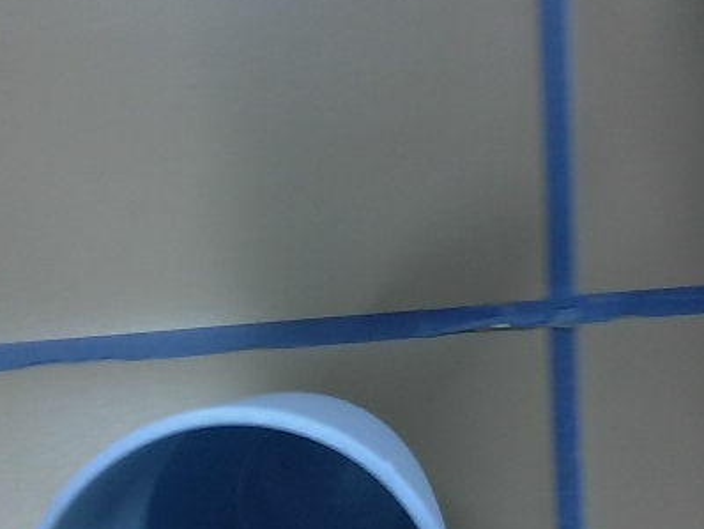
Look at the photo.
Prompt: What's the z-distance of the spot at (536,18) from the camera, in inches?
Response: 11.5 inches

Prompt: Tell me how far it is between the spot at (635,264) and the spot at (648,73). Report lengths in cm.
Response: 6.7 centimeters

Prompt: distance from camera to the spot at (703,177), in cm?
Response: 28.6 centimeters

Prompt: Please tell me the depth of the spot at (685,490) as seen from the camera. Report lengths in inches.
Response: 11.2 inches

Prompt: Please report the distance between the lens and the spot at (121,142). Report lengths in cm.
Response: 30.0 centimeters

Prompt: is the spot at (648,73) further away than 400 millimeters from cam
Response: No

